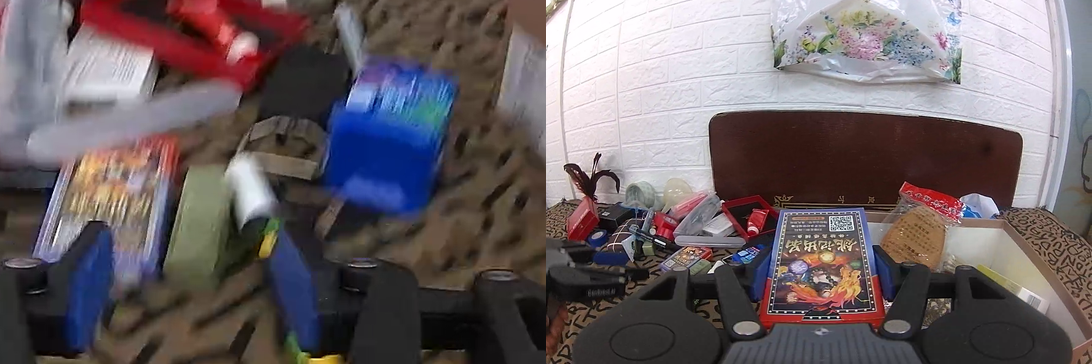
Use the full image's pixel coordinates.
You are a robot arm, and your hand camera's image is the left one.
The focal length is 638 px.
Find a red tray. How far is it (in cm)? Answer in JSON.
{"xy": [189, 23], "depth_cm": 40.8}
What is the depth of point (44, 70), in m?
0.34
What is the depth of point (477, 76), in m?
0.38
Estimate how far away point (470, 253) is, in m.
0.25
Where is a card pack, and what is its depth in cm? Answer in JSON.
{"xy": [110, 196], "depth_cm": 28.2}
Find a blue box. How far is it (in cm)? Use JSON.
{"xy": [387, 128], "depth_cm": 26.1}
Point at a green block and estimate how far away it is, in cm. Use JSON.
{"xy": [199, 224], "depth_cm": 26.2}
